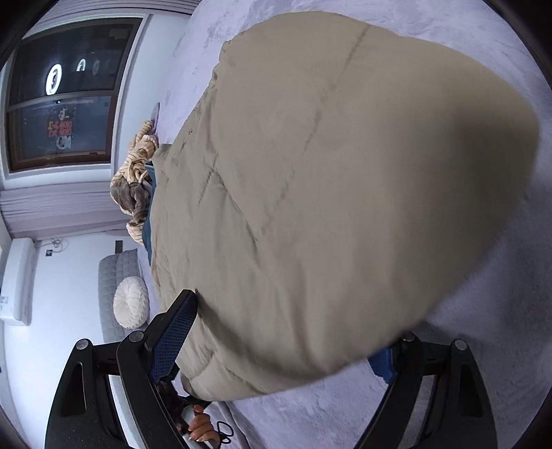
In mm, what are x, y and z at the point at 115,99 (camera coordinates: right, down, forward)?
(-1247, -1096, 1100)

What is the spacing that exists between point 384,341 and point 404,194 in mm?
54

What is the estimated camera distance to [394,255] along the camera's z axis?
58mm

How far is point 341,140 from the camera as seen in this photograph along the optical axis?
71 mm

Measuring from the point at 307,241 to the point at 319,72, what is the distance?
0.263ft

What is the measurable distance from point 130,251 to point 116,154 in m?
0.883

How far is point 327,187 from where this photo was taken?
7.7cm

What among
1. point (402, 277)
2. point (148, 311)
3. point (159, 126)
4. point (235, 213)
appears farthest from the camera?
point (148, 311)

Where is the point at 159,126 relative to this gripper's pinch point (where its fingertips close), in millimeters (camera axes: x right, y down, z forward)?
(-537, -567, 702)

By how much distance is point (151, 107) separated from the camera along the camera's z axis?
4.162 ft

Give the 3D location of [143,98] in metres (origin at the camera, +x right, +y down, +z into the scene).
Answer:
(-0.987, -1.071, 1.176)

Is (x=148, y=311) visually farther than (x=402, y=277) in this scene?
Yes

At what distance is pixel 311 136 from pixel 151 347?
0.355 ft

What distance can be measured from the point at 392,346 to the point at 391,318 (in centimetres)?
1.5

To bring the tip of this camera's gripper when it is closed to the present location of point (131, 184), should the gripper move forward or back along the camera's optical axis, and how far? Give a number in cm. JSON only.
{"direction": "forward", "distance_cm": 56.6}

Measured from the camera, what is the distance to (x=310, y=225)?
8.4 cm

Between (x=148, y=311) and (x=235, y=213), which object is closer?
(x=235, y=213)

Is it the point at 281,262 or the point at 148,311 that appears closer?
the point at 281,262

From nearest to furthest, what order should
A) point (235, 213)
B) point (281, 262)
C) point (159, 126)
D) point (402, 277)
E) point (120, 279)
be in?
point (402, 277)
point (281, 262)
point (235, 213)
point (159, 126)
point (120, 279)

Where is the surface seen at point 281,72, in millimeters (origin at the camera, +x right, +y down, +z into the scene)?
(6, -91, 92)

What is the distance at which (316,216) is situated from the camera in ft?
0.267

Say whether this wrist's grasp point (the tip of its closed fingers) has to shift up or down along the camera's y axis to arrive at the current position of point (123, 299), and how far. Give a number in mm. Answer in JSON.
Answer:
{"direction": "down", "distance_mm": 401}

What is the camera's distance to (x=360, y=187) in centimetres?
6.6

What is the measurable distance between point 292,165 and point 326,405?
0.167 metres

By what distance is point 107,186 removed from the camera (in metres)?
1.493

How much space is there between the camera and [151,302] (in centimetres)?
114.8

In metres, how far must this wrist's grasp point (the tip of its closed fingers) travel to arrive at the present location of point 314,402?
0.105
